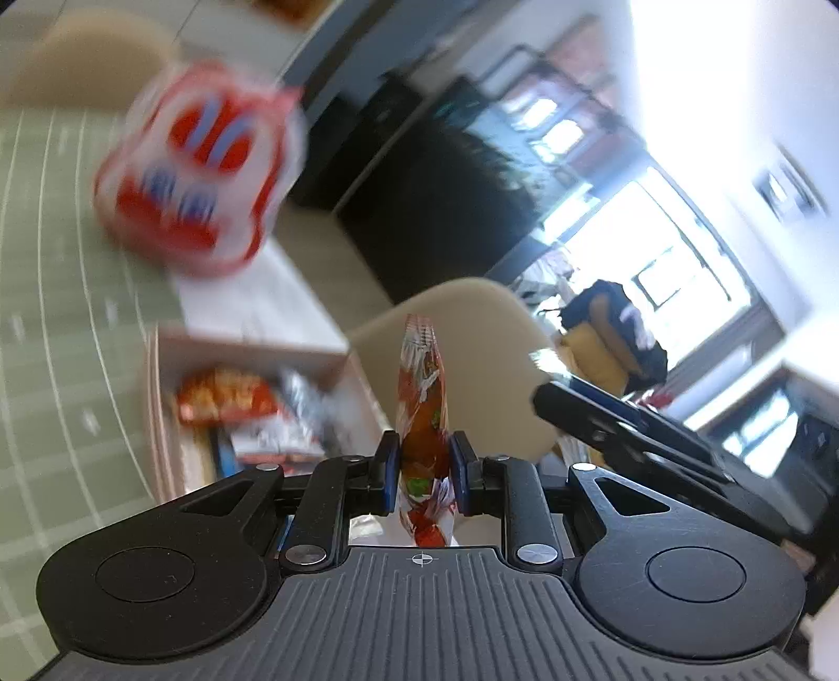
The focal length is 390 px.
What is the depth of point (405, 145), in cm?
211.0
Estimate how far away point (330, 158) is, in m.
2.02
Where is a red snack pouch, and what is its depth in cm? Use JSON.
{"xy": [426, 495], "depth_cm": 11.9}
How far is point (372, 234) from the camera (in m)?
2.34
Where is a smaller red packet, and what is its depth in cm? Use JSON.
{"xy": [219, 396], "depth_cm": 27.4}
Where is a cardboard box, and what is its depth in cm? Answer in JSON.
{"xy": [176, 353], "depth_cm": 26.4}
